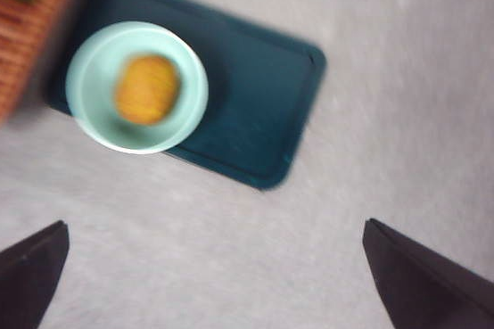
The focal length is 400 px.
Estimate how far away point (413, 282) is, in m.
0.096
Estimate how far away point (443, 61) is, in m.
0.425
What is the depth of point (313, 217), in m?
0.401
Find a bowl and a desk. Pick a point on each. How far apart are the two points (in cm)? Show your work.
Bowl: pixel (94, 94), depth ≈ 38.2 cm
Desk: pixel (387, 30), depth ≈ 43.1 cm
Offset across the image ≈ 30.7 cm
Depth offset = 43.1 − 38.2 = 4.9 cm
Distance = √(offset across the image² + depth offset²) = √(30.7² + 4.9²) = 31.1 cm
